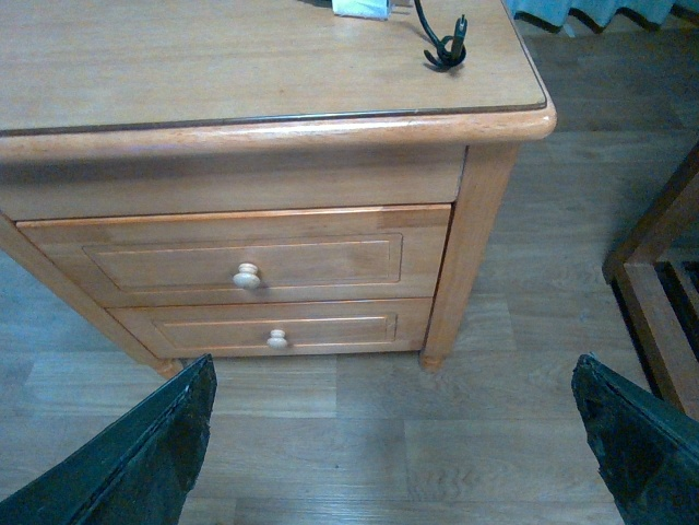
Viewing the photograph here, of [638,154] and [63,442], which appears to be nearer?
[63,442]

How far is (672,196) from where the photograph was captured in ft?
1.919

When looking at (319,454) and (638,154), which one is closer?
(319,454)

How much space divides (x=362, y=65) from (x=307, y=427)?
0.518 metres

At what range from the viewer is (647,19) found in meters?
1.154

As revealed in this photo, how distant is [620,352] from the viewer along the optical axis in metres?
0.691

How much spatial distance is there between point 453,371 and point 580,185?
499mm

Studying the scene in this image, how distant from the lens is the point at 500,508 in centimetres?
57.7

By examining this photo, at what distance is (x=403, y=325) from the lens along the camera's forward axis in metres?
0.536

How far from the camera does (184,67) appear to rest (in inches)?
12.64

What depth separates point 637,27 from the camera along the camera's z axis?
118.5cm

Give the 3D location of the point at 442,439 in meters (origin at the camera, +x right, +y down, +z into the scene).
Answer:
(0.135, 0.249, 0.631)

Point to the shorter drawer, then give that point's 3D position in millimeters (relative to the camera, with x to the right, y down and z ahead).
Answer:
[274,326], at (-92, 71, 530)

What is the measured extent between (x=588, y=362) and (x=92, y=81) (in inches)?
14.32

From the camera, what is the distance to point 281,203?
35.4 cm

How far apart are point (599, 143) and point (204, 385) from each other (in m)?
1.081

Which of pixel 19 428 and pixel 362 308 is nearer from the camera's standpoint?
pixel 362 308

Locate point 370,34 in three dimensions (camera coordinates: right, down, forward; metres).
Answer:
(0.016, -0.181, 0.336)
